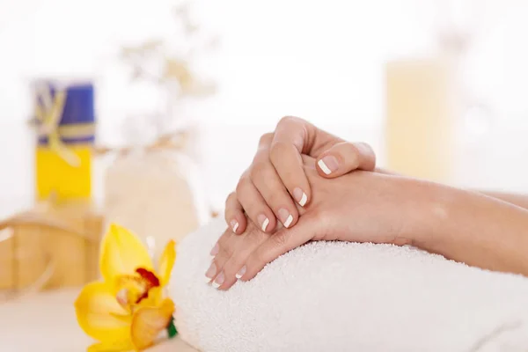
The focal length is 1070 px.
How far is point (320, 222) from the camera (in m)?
0.695
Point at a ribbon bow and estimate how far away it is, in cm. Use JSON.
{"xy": [52, 122], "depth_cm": 115.9}
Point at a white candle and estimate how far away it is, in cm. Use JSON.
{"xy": [421, 118], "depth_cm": 131.8}
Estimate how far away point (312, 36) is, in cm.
141.8
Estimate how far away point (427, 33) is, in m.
1.490
